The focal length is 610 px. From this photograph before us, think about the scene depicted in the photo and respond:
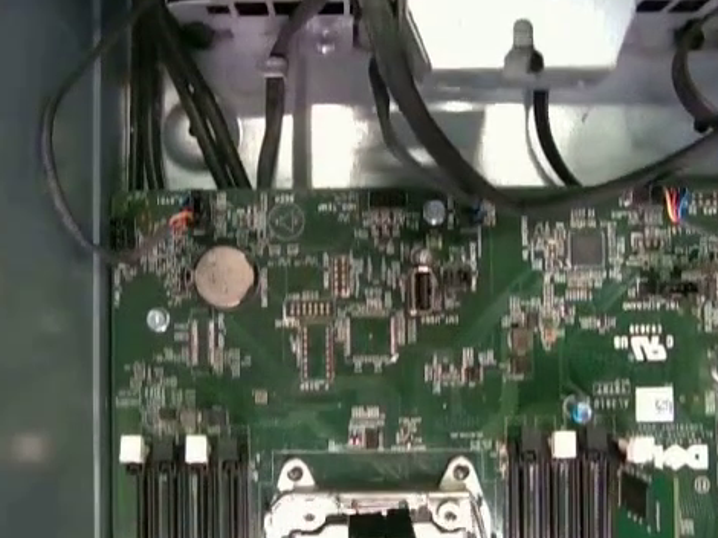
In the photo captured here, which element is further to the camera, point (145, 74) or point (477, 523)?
point (145, 74)

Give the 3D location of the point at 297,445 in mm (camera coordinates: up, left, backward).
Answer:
(-60, 21, -203)

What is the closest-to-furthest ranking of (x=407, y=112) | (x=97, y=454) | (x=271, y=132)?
(x=407, y=112)
(x=97, y=454)
(x=271, y=132)

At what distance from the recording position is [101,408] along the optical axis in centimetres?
19.8

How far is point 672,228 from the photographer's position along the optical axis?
0.687ft

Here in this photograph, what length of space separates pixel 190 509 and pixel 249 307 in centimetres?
7.1

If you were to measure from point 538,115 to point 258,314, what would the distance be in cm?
12.0

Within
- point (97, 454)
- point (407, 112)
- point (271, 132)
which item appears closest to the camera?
point (407, 112)

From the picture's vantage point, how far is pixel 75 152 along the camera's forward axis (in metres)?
0.19

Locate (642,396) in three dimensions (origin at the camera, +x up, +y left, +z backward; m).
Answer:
(-0.043, -0.096, -0.206)

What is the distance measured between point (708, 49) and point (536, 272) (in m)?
0.11

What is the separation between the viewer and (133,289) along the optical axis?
20.6 cm

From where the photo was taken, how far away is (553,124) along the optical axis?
22.4 centimetres

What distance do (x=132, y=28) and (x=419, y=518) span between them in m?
0.20

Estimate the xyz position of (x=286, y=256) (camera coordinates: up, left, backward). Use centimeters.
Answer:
(0.4, 2.5, -20.7)

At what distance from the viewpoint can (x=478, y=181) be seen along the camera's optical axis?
6.79 inches

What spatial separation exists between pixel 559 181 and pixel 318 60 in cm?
9.8

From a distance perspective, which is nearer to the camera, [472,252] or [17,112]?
[17,112]

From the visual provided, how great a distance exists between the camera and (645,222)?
0.687 feet

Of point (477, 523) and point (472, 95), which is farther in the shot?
point (472, 95)

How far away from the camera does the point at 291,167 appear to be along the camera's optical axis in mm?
224

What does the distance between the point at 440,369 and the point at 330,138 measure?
0.09 meters

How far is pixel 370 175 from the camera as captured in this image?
223 millimetres
